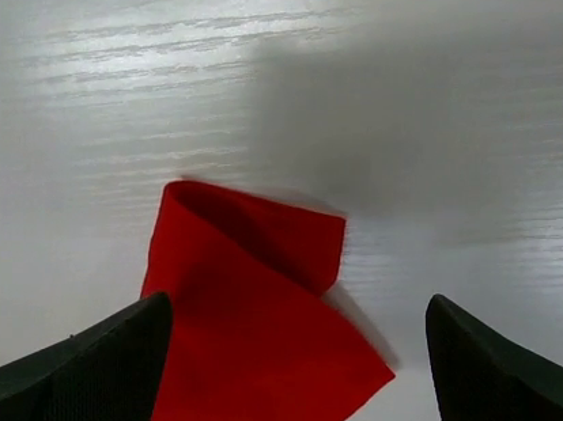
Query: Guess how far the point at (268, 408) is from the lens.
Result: 7.6 in.
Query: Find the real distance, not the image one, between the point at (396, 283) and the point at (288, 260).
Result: 1.4 in.
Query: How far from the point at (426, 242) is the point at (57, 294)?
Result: 5.2 in.
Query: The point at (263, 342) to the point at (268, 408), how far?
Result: 1.2 in.
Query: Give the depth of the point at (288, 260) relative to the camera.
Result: 6.7 in.
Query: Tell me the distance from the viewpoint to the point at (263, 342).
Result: 7.1 in.
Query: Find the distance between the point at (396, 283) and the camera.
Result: 6.8 in.
